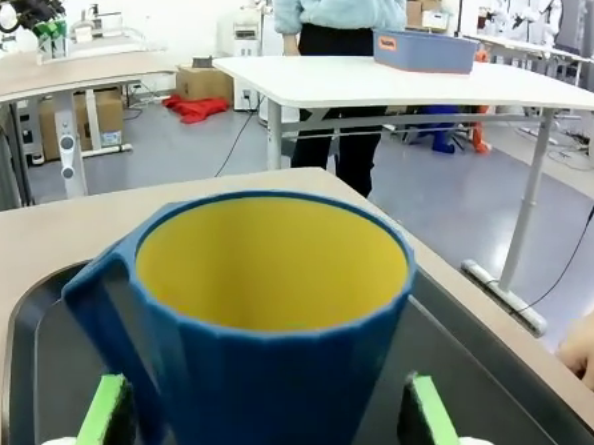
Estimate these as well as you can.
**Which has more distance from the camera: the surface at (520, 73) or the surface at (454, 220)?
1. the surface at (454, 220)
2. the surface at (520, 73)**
1.

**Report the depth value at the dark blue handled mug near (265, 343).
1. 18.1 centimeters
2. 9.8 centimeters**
2.

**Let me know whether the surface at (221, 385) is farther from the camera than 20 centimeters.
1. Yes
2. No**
2.

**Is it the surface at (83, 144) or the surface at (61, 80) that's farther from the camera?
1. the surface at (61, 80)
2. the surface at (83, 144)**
2.

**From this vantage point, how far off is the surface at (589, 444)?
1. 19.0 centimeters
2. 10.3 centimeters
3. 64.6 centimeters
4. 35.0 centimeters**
1.

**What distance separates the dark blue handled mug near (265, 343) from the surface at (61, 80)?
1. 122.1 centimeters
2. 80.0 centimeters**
1.

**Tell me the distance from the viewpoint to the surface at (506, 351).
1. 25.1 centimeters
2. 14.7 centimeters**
1.

